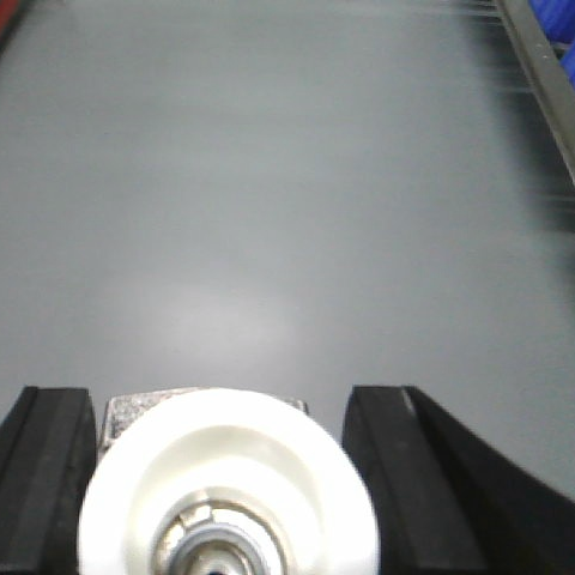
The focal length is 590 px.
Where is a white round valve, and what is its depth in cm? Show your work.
Position in the image: (223, 484)
Endpoints: (90, 482), (361, 482)
Size in the image = 361 - 90 = 271 px
Real size ~ 4.8 cm
Depth = focal length * real size / size in the image = 590 * 4.8 / 271 = 10.5 cm
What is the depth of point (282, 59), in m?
2.037
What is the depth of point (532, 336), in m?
1.399
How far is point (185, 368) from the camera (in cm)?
134.3
